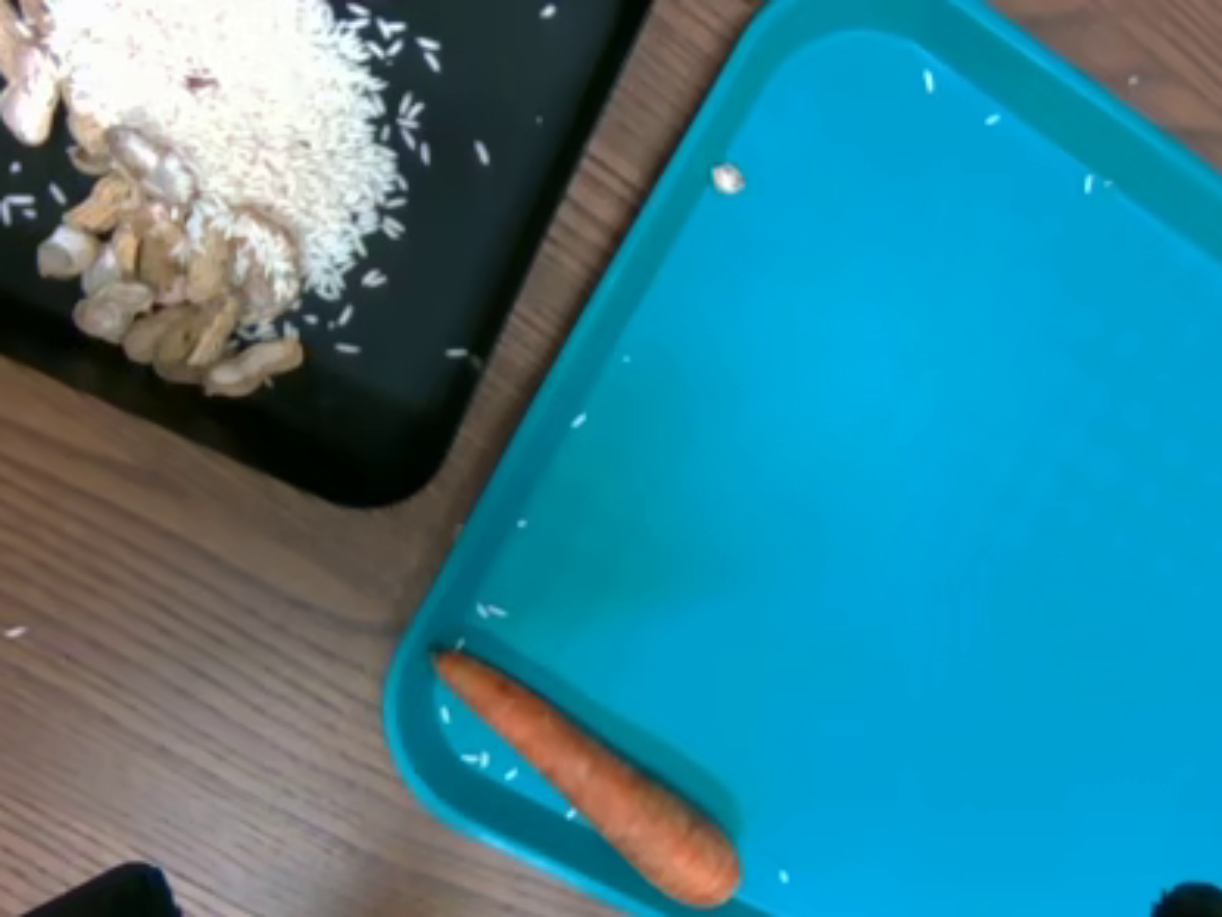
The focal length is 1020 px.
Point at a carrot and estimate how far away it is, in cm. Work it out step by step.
Location: (668, 840)
Endpoints: (471, 658), (730, 897)
Size in pixels = √((730 - 471)² + (897 - 658)²) = 352 px
Actual size ≈ 11.7 cm
Depth = focal length × actual size / size in pixels = 1020 × 11.7 / 352 = 33.9 cm
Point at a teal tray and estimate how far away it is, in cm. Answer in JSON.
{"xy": [1042, 550], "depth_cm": 34.8}
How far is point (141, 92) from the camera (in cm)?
28.4
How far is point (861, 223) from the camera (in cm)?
31.8
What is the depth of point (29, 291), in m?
0.30
